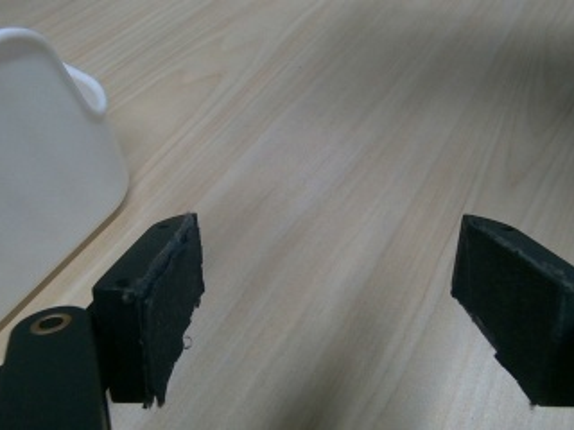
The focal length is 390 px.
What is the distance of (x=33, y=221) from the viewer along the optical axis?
13.8cm

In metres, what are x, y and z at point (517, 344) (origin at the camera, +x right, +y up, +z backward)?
(0.046, -0.026, -0.076)

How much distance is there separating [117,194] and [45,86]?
0.062 meters

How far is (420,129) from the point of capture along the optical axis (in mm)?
207

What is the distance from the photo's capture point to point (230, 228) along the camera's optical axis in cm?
17.6

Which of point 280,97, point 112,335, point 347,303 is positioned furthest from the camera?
point 280,97

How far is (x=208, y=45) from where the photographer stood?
24.4cm

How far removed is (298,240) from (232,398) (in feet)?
0.225

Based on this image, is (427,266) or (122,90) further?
(122,90)

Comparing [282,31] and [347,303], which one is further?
[282,31]

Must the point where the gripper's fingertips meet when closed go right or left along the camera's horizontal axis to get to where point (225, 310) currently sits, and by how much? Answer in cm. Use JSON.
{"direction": "left", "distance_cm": 3.6}

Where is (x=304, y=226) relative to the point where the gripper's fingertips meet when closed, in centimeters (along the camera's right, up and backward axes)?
(-0.4, 0.2, -6.3)

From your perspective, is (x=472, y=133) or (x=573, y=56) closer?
(x=472, y=133)

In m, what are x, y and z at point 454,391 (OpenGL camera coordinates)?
(0.061, -0.065, -0.140)

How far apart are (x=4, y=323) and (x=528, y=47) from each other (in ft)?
1.046

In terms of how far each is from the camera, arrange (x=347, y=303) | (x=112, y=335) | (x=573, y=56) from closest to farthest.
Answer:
(x=112, y=335)
(x=347, y=303)
(x=573, y=56)

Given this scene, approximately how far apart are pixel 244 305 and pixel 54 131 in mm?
91

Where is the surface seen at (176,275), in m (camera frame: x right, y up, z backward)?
(-0.023, -0.012, -0.081)

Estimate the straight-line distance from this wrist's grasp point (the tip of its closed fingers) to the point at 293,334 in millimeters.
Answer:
55

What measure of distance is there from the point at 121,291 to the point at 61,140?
8.8 centimetres

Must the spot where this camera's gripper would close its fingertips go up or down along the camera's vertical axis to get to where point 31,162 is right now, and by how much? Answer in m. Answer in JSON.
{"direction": "up", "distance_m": 0.024}

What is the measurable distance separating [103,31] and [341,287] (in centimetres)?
22.4

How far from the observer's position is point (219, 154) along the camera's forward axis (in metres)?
0.198

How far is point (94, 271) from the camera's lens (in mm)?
165

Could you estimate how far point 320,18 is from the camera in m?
0.260

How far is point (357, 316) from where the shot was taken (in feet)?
0.509

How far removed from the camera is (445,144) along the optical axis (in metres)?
0.202
